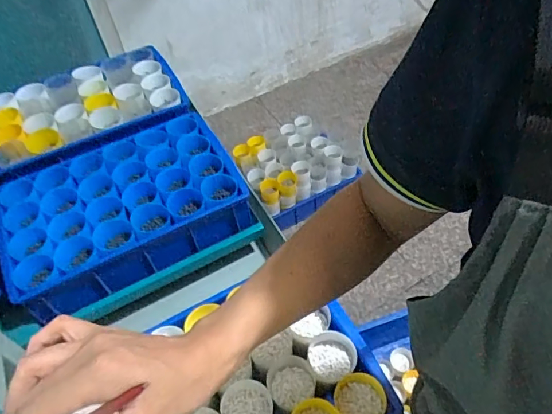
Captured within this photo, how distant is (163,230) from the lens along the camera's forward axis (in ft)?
2.509

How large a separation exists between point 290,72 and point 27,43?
1029 mm

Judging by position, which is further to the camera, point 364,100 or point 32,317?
point 364,100

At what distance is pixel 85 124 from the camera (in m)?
0.949

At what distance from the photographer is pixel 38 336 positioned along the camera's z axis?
0.326 meters

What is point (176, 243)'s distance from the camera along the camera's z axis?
0.786 metres

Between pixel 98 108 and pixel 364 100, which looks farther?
pixel 364 100

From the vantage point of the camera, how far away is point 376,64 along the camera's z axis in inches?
81.00

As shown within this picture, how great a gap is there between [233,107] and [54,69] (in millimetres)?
747

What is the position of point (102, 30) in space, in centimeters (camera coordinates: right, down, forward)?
(-52.6, -53.9, 139.9)

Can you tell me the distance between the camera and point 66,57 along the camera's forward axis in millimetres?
1389

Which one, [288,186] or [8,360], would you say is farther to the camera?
[288,186]

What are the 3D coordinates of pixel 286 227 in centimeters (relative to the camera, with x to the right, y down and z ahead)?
(3.8, 7.0, 158.2)

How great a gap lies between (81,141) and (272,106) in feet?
3.878

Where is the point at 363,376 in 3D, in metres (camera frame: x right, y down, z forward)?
(0.113, 0.217, 0.583)

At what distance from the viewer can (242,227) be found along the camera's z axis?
0.837 m

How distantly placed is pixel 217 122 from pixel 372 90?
0.684m

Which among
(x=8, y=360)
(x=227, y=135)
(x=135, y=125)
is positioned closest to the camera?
(x=8, y=360)

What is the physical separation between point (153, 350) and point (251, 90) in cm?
177.0

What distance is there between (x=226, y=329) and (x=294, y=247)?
90 millimetres

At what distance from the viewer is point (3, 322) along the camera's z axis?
2.456ft

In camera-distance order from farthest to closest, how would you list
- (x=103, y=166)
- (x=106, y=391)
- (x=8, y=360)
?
(x=103, y=166) → (x=8, y=360) → (x=106, y=391)

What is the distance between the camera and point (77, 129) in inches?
37.27
